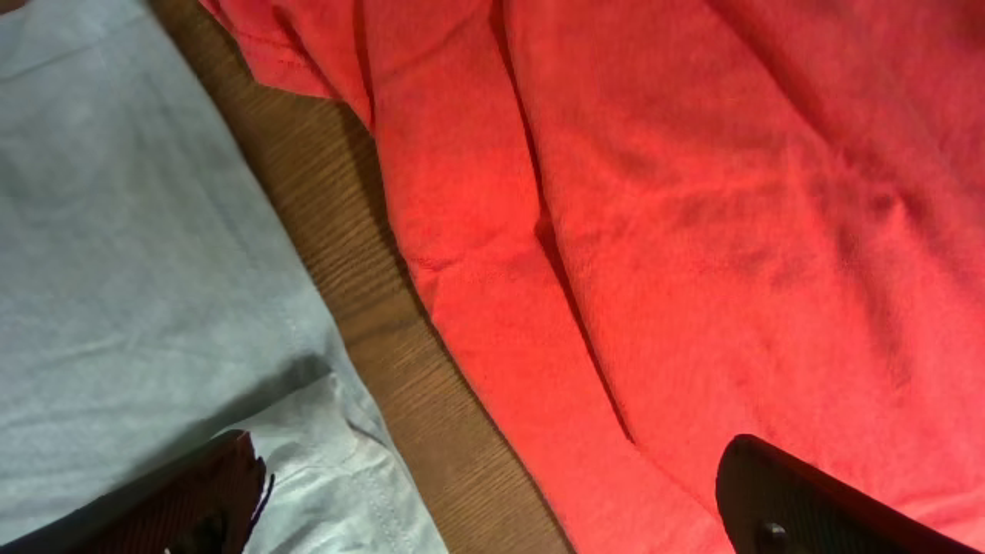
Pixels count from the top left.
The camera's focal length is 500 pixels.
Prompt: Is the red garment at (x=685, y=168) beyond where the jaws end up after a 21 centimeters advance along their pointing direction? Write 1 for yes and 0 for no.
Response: 0

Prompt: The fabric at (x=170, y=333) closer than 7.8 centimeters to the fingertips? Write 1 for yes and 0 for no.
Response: 0

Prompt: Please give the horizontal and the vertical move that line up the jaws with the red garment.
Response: right by 7.8 centimeters, up by 2.7 centimeters

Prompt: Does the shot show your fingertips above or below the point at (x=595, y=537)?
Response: above

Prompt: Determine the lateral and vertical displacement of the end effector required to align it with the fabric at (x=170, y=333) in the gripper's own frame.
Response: left by 12.0 centimeters, down by 2.6 centimeters

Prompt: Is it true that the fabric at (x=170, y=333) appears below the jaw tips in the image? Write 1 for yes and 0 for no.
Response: 0

